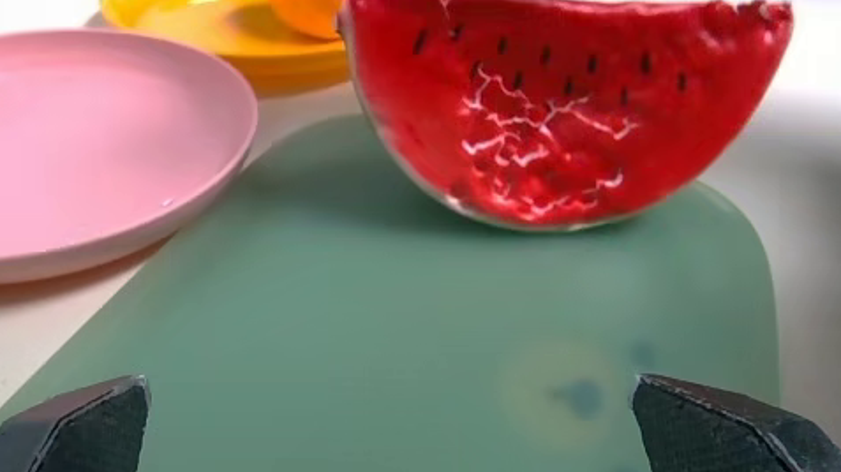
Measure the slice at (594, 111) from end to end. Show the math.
Actual size ≈ 13.8 cm
Edge pixels: (359, 98), (746, 120)
Size in the image = √((746 - 359)² + (120 - 98)²) = 388 px
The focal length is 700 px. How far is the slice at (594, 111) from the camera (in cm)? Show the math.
Depth = focal length · actual size / size in the image = 700 · 13.8 / 388 = 24.9 cm
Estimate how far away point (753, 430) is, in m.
0.073
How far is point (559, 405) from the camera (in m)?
0.213
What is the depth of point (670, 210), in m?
0.291
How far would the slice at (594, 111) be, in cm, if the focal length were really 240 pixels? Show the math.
Depth = focal length · actual size / size in the image = 240 · 13.8 / 388 = 8.5 cm
